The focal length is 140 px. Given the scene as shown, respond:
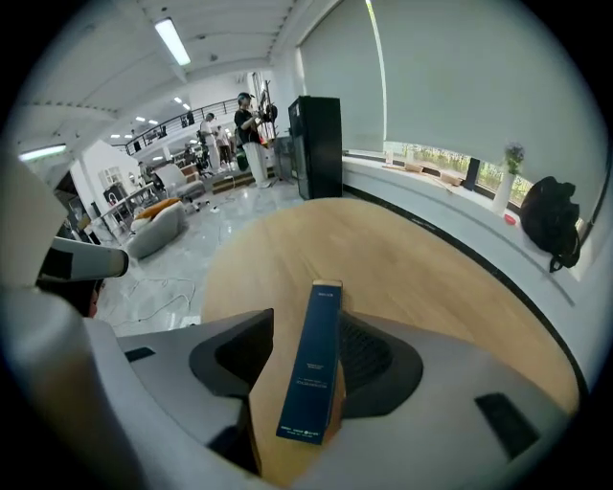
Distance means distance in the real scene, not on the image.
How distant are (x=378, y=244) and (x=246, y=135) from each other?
2.406 metres

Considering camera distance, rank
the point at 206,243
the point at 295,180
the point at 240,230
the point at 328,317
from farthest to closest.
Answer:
the point at 295,180
the point at 206,243
the point at 240,230
the point at 328,317

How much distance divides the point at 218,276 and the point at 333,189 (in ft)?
4.704

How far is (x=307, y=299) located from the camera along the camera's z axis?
0.201m

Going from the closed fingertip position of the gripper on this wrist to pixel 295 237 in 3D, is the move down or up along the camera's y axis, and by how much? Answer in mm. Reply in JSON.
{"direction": "up", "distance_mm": 62}

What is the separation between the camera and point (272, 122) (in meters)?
1.768

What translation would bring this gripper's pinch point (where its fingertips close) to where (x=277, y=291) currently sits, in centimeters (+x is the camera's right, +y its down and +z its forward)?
(-3.8, 2.5, 11.1)

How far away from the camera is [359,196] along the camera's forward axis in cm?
154.5

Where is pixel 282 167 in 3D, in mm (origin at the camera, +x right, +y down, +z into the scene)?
(-422, -1309, 2379)

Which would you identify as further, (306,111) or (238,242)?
(306,111)

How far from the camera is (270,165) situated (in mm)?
2966

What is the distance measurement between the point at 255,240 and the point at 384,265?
28.4cm

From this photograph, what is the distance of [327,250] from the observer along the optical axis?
0.280 m

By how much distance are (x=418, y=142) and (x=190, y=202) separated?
10.001 feet

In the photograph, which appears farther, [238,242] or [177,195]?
[177,195]

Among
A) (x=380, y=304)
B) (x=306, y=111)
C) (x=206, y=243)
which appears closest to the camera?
(x=380, y=304)

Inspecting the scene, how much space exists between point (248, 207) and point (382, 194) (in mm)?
1524

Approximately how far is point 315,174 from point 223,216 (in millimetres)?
1181

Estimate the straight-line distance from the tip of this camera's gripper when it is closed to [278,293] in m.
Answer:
0.118

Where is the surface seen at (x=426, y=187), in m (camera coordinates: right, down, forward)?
(0.838, -0.380, 0.794)

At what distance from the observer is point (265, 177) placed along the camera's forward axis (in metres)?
2.346

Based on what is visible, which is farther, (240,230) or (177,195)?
(177,195)

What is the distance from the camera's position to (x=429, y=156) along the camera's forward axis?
85.3cm

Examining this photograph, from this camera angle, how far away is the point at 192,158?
3.529 meters

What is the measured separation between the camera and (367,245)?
276 mm

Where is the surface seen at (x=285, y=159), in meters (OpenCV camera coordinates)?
(-0.363, -1.498, 2.403)

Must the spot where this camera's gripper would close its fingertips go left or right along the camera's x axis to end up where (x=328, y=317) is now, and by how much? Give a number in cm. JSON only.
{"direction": "right", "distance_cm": 3.2}
